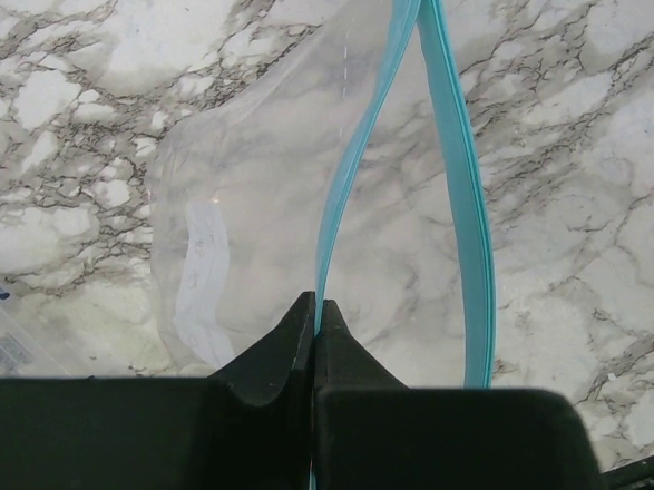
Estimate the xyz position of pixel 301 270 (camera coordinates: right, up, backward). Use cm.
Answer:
(-2.1, -2.1, -35.6)

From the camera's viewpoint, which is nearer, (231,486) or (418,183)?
(231,486)

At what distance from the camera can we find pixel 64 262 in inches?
14.38

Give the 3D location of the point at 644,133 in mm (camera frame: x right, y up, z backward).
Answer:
(248, 88, -335)

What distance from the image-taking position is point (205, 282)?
1.176 feet

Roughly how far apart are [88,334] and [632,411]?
0.452 meters

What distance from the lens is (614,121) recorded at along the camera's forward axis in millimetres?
336

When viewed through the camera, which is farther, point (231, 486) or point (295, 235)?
point (295, 235)

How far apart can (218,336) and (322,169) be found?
16.1cm

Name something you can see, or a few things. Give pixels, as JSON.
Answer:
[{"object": "light blue zipper", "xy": [338, 199]}, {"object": "clear zip-top bag", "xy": [244, 216]}]

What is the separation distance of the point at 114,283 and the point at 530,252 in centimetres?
34.1

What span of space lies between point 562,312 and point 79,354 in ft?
1.310

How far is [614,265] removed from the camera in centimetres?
33.9

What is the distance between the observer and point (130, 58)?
14.06 inches

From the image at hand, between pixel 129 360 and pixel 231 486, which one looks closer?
pixel 231 486

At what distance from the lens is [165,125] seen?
357mm

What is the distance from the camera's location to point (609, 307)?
0.340 m

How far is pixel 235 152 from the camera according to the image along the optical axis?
35.5 cm
